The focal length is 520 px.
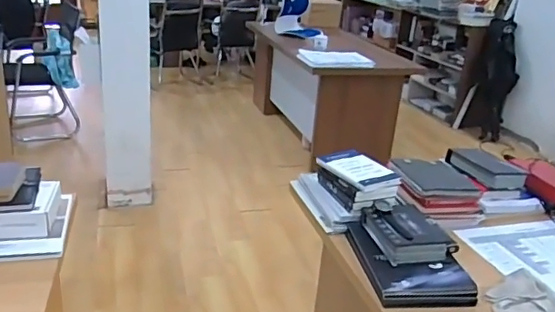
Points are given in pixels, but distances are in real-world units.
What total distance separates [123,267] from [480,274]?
1602 mm

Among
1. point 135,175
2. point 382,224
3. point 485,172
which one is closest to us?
point 382,224

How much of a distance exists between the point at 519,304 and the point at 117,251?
5.895 ft

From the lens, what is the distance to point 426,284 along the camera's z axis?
112.7 centimetres

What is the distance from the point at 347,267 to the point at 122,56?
175.4cm

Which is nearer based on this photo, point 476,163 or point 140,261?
point 476,163

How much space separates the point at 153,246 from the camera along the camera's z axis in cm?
244.1

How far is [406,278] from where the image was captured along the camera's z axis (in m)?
1.138

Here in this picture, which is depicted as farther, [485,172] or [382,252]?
[485,172]

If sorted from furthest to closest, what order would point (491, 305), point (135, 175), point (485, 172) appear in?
point (135, 175) → point (485, 172) → point (491, 305)

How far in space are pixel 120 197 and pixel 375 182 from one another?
1.766m

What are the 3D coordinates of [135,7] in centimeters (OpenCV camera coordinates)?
(-67.3, -70.2, 244.7)

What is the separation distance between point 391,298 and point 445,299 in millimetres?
108

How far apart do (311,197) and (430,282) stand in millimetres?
439

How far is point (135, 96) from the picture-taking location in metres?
2.619

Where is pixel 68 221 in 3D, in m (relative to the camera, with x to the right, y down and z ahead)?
(-0.529, 0.165, 1.303)

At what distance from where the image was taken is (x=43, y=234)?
3.909ft

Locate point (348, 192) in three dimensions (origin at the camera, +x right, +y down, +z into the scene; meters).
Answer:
(0.185, 0.096, 1.378)

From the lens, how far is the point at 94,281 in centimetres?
224.1

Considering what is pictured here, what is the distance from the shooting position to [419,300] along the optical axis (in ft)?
3.571

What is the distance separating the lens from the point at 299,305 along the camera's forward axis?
2.047 meters

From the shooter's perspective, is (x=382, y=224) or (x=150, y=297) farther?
(x=150, y=297)

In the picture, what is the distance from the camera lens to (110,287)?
220.5 centimetres
